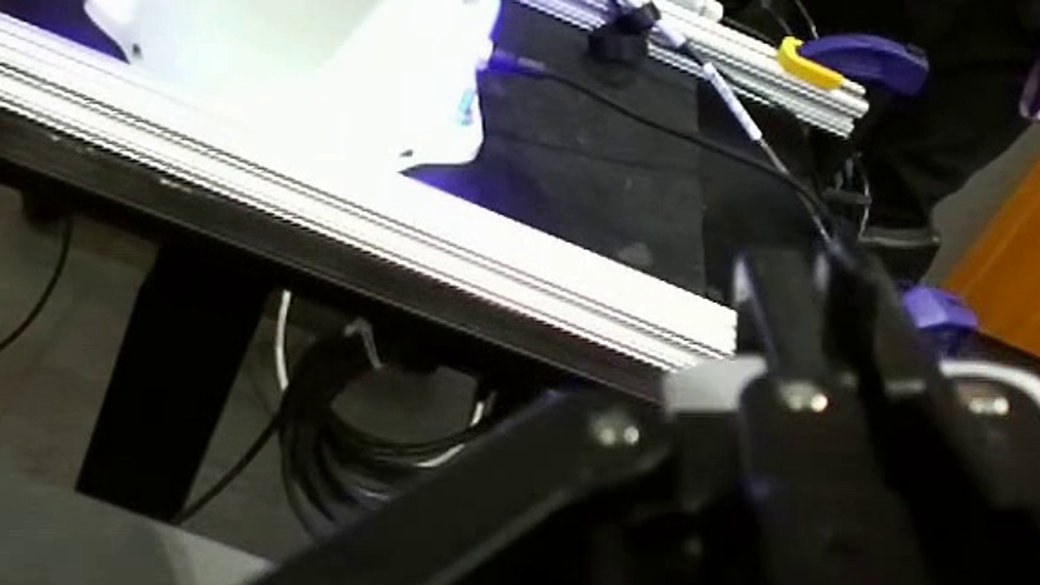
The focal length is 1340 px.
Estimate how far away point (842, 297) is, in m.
0.156
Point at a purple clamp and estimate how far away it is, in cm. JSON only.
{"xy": [874, 61], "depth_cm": 78.3}
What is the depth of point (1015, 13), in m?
1.631
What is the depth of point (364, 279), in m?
0.551
